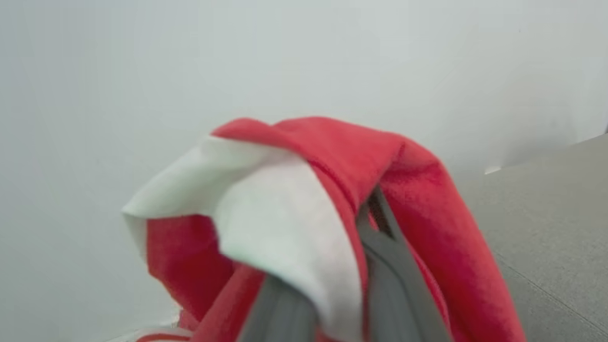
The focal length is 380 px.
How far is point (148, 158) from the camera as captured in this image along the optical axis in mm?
574

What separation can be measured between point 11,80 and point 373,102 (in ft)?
1.91

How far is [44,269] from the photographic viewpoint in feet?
1.84

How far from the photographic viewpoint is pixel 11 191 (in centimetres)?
49.9

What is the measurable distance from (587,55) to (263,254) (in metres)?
1.46

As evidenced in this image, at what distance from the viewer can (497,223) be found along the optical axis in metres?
0.57

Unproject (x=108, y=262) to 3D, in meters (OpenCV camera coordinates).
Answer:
(-0.302, 0.141, 0.606)

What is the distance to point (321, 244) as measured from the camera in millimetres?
82

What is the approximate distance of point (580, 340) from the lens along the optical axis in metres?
0.42

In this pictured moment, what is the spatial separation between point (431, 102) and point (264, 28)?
0.45 m

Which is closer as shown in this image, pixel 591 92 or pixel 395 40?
pixel 395 40

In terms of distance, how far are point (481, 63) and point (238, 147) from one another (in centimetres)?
94.7

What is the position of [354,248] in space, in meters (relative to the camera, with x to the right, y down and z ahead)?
(0.011, 0.017, 0.083)

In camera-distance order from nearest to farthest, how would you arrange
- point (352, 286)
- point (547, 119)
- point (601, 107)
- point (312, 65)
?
point (352, 286)
point (312, 65)
point (547, 119)
point (601, 107)

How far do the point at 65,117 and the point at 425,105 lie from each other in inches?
27.18

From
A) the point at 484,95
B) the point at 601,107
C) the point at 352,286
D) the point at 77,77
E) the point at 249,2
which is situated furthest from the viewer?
the point at 601,107

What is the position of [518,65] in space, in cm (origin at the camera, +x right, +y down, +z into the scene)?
(58.7, -28.7, 96.5)

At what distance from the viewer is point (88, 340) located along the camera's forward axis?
64.4 centimetres

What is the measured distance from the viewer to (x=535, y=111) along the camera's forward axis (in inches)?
43.38

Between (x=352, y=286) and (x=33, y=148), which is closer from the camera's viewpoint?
(x=352, y=286)

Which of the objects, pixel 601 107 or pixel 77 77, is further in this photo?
pixel 601 107

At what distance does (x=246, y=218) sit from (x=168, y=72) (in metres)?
0.51

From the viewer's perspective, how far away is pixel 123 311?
65.5 centimetres
